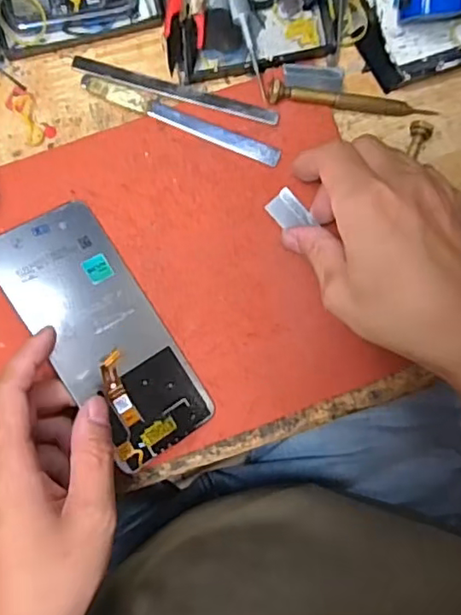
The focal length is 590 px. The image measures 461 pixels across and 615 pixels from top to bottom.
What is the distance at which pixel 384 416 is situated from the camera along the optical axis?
508 mm

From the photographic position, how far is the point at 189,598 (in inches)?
14.89

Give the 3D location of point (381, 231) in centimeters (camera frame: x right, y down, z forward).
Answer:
(7.3, -3.6, 30.2)

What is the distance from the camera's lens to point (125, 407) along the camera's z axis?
0.339 meters

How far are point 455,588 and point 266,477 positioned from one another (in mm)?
236

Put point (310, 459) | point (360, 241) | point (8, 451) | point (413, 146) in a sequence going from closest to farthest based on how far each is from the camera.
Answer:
point (8, 451) < point (360, 241) < point (413, 146) < point (310, 459)

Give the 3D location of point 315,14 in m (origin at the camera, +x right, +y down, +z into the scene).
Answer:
(0.050, -0.178, 0.388)

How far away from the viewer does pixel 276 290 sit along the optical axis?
1.238 feet

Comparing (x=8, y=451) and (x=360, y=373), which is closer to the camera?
(x=8, y=451)

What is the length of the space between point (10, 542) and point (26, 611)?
0.035m

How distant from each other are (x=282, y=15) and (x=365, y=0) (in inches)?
2.07

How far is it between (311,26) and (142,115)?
11.8cm

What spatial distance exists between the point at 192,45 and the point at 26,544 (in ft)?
0.971

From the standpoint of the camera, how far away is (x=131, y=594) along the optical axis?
0.436 meters

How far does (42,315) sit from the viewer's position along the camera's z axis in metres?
0.333

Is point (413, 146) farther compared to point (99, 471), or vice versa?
point (413, 146)

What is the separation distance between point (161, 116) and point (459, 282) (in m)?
0.201

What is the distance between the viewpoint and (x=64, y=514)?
0.279 meters

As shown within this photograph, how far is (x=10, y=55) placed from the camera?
14.56 inches

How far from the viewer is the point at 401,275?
301mm

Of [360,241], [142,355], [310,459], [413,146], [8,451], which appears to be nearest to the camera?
[8,451]

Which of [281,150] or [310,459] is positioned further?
[310,459]

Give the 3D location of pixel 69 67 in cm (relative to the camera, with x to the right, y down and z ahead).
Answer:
(-10.0, -14.6, 37.5)
